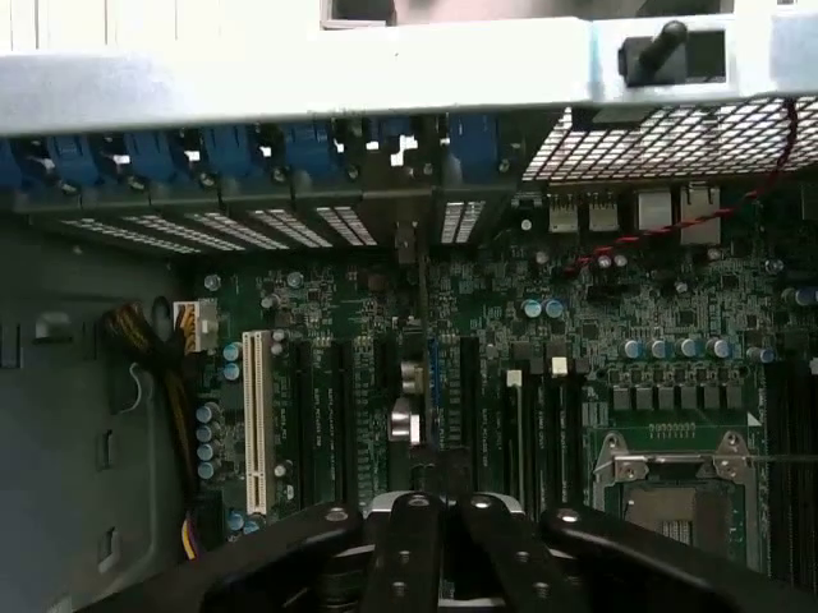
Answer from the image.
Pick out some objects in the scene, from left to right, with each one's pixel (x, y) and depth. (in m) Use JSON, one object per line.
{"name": "black cable bundle", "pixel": [125, 327], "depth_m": 0.181}
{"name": "green motherboard", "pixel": [638, 383], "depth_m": 0.238}
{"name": "red wire", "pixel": [757, 192], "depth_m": 0.222}

